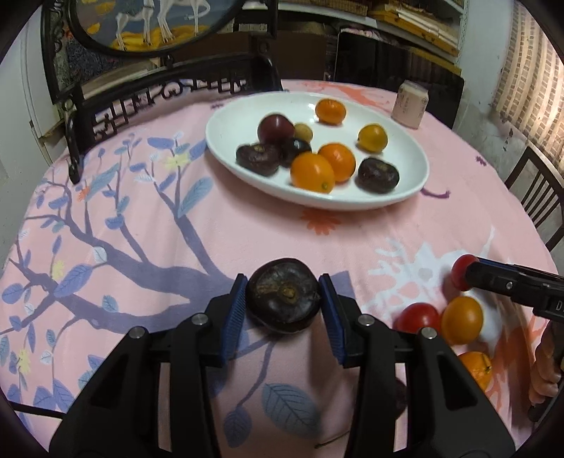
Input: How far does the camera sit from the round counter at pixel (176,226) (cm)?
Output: about 16.0 cm
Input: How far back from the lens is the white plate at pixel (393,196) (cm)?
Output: about 14.8 cm
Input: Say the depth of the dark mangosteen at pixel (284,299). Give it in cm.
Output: about 10.4 cm
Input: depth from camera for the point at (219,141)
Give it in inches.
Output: about 8.2 in
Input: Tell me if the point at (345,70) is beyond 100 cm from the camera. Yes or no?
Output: yes
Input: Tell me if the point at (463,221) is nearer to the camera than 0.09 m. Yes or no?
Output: no
